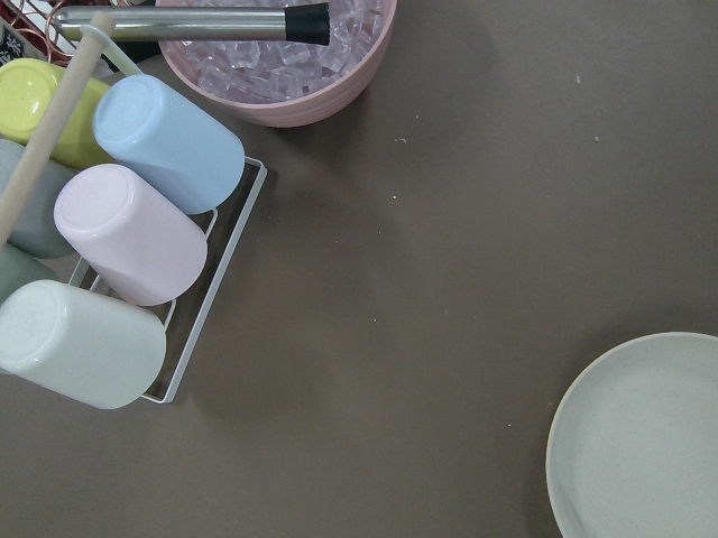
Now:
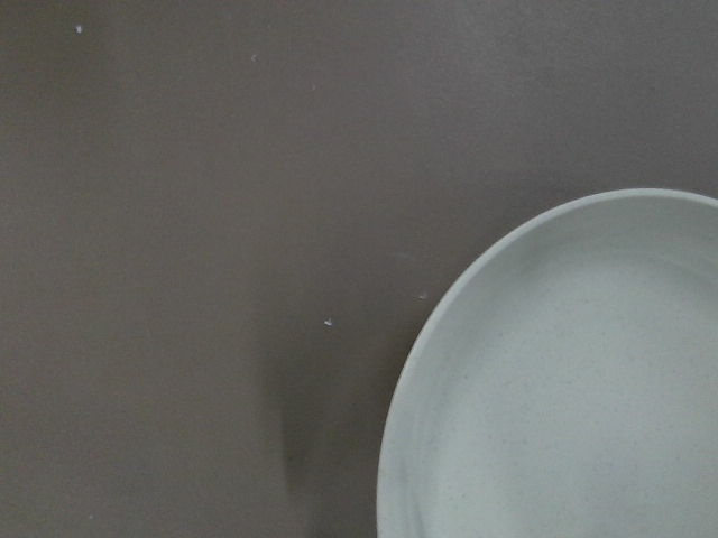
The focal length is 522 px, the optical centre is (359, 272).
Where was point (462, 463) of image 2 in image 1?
[590, 479]
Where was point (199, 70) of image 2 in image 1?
[424, 322]
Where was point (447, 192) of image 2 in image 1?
[550, 349]
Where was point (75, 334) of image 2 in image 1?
[406, 448]
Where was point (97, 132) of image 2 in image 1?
[391, 361]
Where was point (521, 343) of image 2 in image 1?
[606, 416]
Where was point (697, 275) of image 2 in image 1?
[695, 362]
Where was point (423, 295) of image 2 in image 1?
[551, 401]
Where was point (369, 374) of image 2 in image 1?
[535, 444]
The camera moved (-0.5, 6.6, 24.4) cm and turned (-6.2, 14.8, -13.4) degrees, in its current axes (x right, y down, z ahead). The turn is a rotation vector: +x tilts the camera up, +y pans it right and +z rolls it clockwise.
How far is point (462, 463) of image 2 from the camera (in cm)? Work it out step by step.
Match in image 1: (590, 479)
Lens distortion: small
With the camera's turn undone = (590, 479) rotated by (6.2, -14.8, 13.4) degrees = (397, 433)
Disparity in x = 397 - 462 = -65 px
Pixels from centre = 397 - 359 = 38 px
Depth = (focal length * move right - pixels from centre * move ahead) / disparity = (522 * (-0.5) - 38 * 24.4) / (-65) = (-261 - 927.2) / (-65) = -1188.2 / (-65) = 18.3 cm
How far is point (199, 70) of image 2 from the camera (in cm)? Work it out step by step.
Match in image 1: (424, 322)
Lens distortion: small
With the camera's turn undone = (424, 322) rotated by (6.2, -14.8, 13.4) degrees = (283, 264)
Disparity in y = 264 - 70 = 194 px
Pixels from centre = 264 - 272 = -8 px
Depth = (focal length * move down - pixels from centre * move ahead) / disparity = (522 * 6.6 - (-8) * 24.4) / 194 = (3445.2 - (-195.2)) / 194 = 3640.4 / 194 = 18.8 cm
